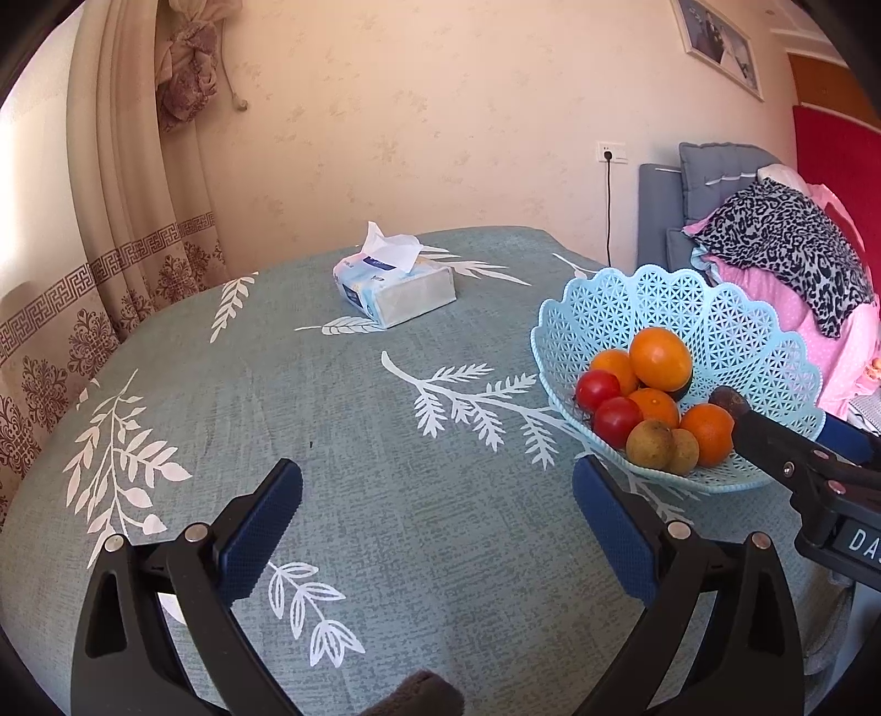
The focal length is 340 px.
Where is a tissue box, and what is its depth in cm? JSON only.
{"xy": [386, 294], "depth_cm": 32.0}
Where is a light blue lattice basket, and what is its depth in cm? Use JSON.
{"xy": [674, 302], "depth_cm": 24.3}
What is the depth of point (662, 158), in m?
1.129
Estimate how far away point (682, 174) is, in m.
1.019
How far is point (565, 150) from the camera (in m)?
1.064
